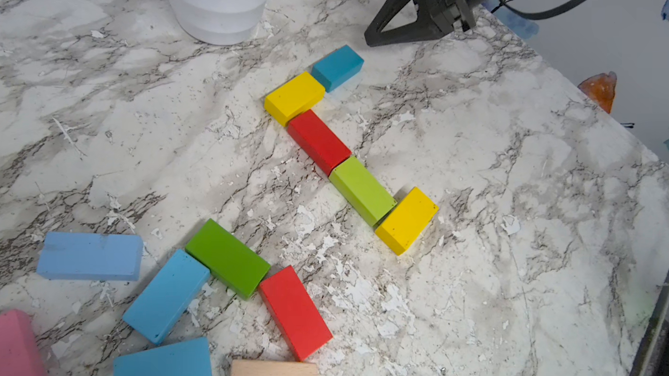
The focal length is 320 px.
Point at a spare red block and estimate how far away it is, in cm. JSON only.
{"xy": [294, 312], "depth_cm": 23.4}
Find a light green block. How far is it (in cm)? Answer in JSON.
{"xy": [361, 187], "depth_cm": 29.3}
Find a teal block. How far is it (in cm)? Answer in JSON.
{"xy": [338, 67], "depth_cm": 35.2}
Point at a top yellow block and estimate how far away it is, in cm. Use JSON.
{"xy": [294, 98], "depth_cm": 31.9}
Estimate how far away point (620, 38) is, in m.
0.46
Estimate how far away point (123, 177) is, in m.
0.27
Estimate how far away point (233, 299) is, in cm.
24.4
